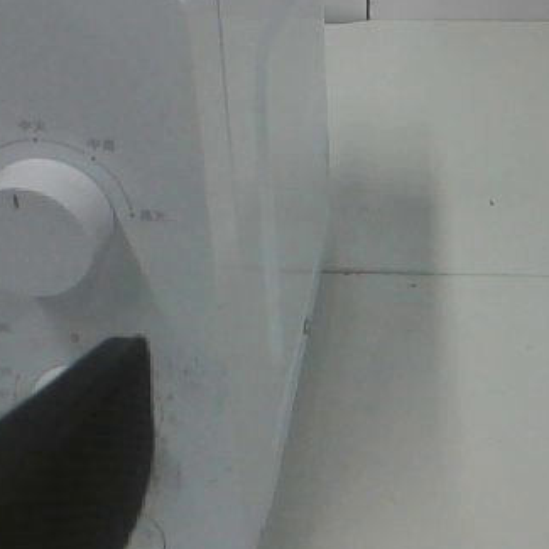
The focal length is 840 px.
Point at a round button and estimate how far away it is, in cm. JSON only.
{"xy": [39, 228], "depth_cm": 23.4}
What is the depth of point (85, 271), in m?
0.240
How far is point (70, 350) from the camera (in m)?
0.273
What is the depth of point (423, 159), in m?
0.711
